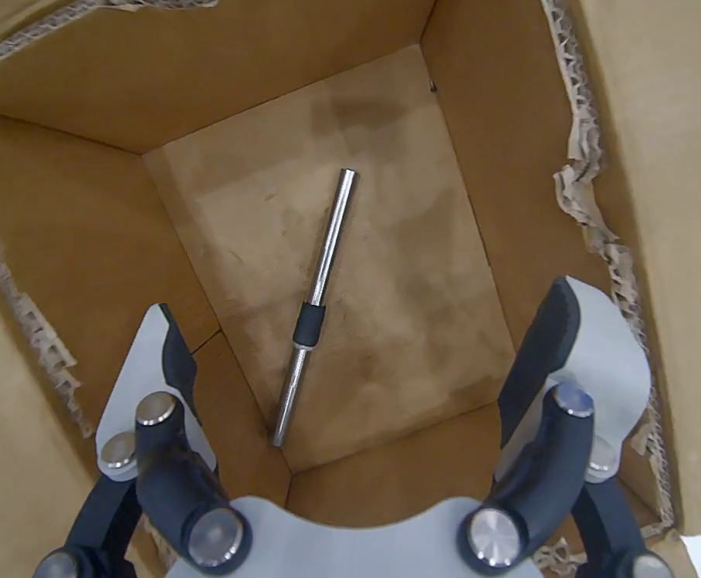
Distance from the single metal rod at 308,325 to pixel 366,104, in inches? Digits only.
6.7
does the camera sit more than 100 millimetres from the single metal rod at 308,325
yes
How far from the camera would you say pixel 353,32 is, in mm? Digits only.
208
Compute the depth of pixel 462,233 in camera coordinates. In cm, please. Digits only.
28.9
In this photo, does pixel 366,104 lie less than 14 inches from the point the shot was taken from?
yes
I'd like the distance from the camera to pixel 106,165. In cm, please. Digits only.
23.5
